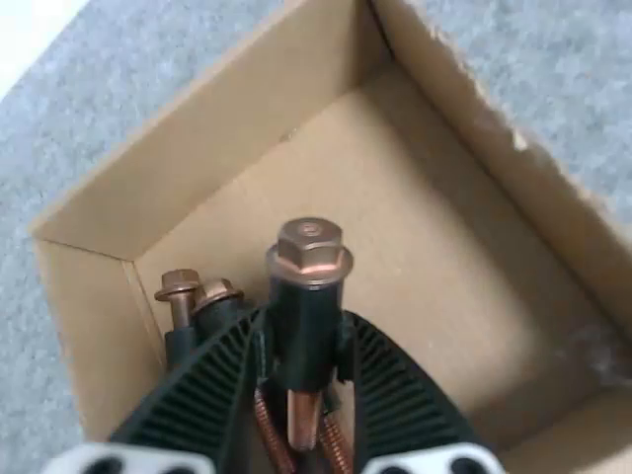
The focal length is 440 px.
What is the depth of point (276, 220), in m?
0.190
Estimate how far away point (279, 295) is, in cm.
11.1
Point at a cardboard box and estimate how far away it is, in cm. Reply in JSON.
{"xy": [346, 116], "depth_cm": 19.0}
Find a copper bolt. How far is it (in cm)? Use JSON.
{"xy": [181, 281], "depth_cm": 17.6}
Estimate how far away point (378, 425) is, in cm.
8.5
